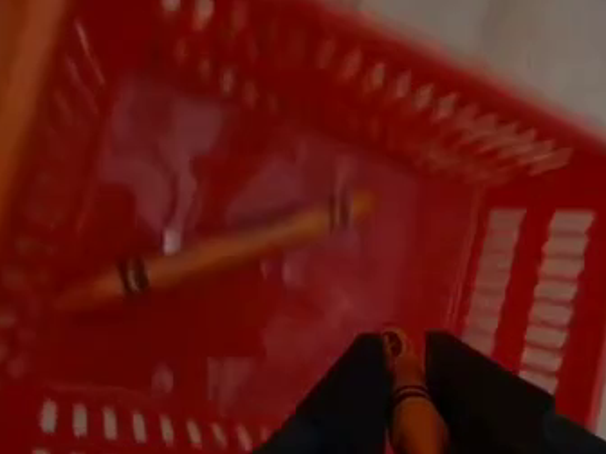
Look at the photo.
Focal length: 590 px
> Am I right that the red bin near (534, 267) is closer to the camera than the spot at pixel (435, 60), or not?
No.
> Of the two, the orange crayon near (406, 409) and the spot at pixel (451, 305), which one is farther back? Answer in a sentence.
Between the orange crayon near (406, 409) and the spot at pixel (451, 305), the one lying at greater depth is the spot at pixel (451, 305).
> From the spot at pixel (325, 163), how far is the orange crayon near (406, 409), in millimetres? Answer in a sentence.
The distance of the spot at pixel (325, 163) from the orange crayon near (406, 409) is about 112 millimetres.
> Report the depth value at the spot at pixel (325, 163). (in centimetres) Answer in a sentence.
Along the camera's viewing axis, the spot at pixel (325, 163) is 18.5 centimetres out.
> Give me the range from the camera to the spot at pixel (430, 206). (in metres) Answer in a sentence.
The range from the camera to the spot at pixel (430, 206) is 0.199 metres.
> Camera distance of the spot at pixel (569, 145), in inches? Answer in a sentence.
The estimated depth of the spot at pixel (569, 145) from the camera is 6.4 inches.
